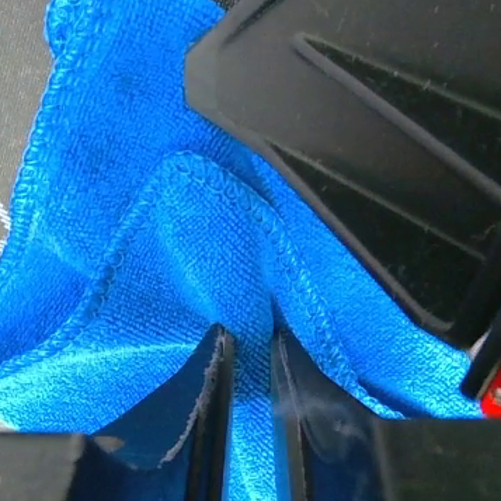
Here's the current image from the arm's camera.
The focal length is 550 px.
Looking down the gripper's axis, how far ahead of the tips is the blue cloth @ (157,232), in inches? 0.6 in
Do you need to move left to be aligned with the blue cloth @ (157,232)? Yes
